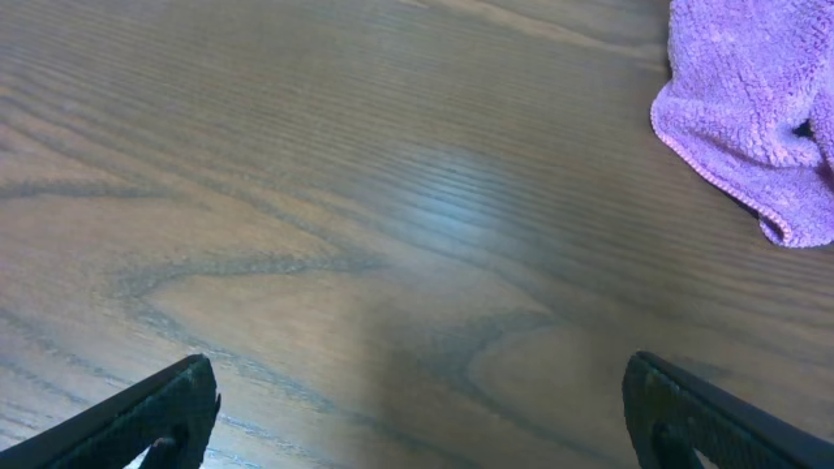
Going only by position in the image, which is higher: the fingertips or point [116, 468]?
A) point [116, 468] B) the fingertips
B
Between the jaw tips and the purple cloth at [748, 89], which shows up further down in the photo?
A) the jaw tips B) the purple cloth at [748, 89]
A
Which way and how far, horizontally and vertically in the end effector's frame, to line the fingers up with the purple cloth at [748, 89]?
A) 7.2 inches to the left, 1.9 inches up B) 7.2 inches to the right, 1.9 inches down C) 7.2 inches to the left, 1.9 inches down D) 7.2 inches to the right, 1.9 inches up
D
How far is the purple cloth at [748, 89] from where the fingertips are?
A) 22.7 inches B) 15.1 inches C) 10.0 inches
C
